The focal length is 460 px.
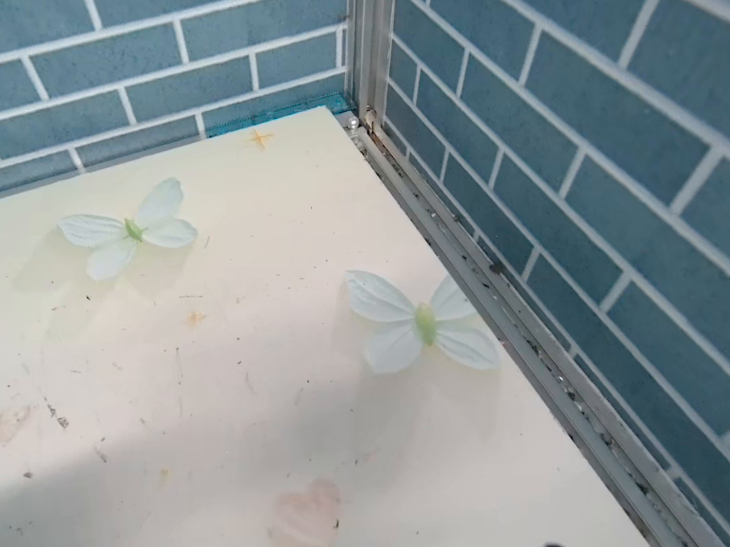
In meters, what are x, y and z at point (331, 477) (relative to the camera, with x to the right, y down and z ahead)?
(-0.020, 0.109, 0.252)

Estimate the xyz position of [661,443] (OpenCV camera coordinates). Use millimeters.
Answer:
(186, 103, 314)

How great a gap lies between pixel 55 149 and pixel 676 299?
497 millimetres

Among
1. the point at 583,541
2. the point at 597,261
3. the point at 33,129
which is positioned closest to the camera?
the point at 583,541

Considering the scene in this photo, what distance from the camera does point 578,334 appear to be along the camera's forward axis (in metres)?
0.354

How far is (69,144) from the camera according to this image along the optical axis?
412mm

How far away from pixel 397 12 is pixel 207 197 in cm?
23.7

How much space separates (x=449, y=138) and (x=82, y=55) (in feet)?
1.055

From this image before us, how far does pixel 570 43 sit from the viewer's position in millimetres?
291

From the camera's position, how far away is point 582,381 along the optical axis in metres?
0.356

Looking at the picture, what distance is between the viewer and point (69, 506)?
0.226 meters

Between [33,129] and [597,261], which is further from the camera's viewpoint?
[33,129]

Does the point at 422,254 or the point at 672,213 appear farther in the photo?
the point at 422,254

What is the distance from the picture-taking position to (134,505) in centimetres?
23.0

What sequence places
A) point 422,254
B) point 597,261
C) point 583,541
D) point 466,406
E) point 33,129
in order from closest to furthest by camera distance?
point 583,541, point 466,406, point 597,261, point 422,254, point 33,129

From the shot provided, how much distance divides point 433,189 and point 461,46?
0.421 feet

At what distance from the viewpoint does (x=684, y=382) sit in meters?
0.286

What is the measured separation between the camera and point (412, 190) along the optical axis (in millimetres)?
469

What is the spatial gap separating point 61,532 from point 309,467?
0.139 metres

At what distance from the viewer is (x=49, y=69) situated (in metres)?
0.365

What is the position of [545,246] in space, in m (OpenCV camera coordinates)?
(0.128, -0.017, 0.358)

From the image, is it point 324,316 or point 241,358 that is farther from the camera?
point 324,316

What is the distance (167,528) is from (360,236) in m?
0.235
